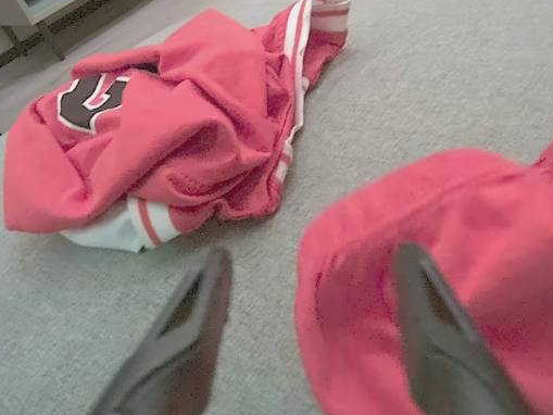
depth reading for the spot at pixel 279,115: 25.5 cm
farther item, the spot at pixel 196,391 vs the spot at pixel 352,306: The spot at pixel 352,306
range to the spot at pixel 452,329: 8.0 cm
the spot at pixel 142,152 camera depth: 22.0 cm
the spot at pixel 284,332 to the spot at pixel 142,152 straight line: 9.4 cm
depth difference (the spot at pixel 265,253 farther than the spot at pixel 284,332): 3.1 cm
